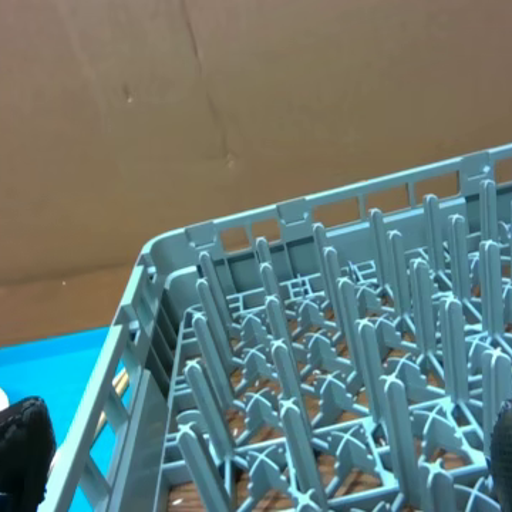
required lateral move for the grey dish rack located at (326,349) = right
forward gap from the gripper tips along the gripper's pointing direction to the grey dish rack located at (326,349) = 9.0 in
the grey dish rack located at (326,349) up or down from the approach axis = down
